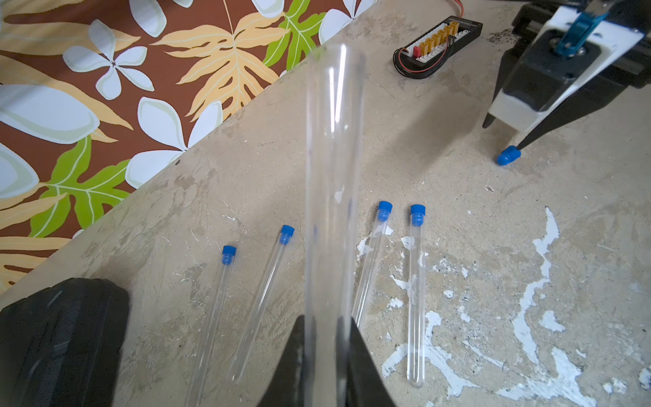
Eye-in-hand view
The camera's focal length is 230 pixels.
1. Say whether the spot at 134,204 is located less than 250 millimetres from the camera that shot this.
no
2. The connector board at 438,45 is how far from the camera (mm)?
393
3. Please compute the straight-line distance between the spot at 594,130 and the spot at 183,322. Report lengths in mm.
532
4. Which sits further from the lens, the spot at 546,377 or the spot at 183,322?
spot at 183,322
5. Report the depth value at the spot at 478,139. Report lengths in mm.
299
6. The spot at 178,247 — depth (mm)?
336
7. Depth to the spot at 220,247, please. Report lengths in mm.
317
